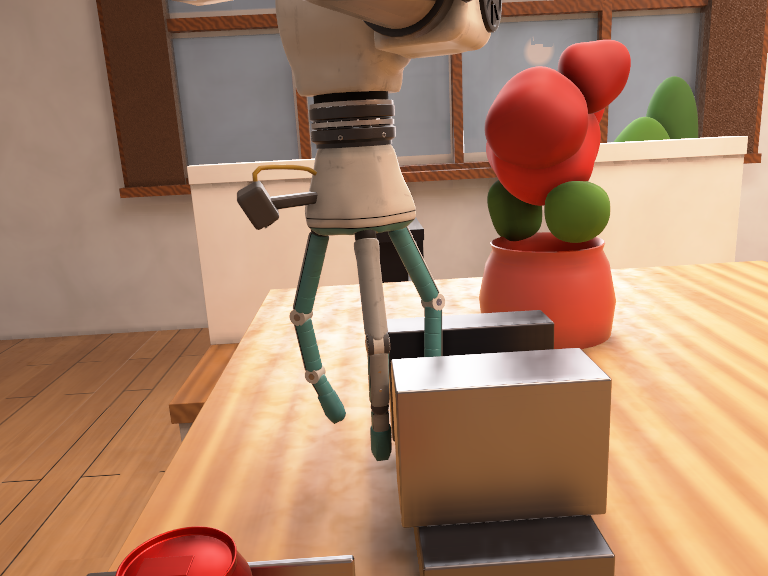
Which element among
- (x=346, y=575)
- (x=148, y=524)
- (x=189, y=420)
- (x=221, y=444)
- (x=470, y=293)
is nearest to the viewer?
(x=346, y=575)

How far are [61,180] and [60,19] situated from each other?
0.833 meters

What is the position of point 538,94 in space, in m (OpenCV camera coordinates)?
(0.179, -0.224, 0.708)

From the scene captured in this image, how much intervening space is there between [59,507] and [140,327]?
72.27 inches

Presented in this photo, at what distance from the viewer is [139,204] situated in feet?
11.253

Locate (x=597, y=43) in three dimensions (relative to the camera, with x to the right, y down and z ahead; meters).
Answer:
(0.265, -0.303, 0.759)

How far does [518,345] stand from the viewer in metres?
0.512

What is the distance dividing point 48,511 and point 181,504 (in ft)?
5.486

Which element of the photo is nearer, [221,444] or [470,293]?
[221,444]

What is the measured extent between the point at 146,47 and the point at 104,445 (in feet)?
6.556

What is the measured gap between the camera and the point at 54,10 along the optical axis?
317.3 centimetres

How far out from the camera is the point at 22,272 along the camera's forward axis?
3498 millimetres

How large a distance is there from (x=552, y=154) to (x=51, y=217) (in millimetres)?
3403

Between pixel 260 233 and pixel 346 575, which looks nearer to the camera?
pixel 346 575

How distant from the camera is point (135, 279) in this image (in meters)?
3.532

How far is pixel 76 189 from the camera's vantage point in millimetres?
3397

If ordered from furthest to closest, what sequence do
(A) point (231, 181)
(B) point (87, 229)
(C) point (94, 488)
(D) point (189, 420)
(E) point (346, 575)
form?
(B) point (87, 229)
(C) point (94, 488)
(A) point (231, 181)
(D) point (189, 420)
(E) point (346, 575)

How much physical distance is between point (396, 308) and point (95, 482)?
149.3 cm

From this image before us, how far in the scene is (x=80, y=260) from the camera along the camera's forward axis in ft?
11.462

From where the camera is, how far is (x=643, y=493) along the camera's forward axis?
0.489m

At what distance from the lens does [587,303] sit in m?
0.792

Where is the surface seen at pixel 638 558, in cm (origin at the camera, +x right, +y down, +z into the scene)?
(17.4, 18.4, 41.7)

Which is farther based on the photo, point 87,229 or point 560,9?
point 87,229
